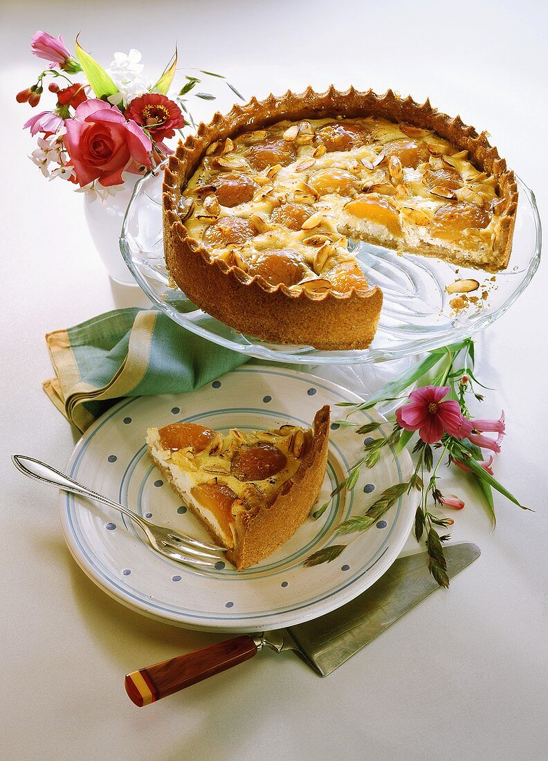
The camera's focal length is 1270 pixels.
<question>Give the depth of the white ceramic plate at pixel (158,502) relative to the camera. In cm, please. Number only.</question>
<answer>91.9</answer>
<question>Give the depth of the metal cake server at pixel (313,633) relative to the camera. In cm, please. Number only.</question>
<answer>84.5</answer>
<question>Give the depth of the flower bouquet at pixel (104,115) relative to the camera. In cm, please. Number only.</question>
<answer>99.0</answer>
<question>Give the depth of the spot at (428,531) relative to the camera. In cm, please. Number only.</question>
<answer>89.4</answer>
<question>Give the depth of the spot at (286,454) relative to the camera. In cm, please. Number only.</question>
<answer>90.6</answer>
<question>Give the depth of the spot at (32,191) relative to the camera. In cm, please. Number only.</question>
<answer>130.6</answer>
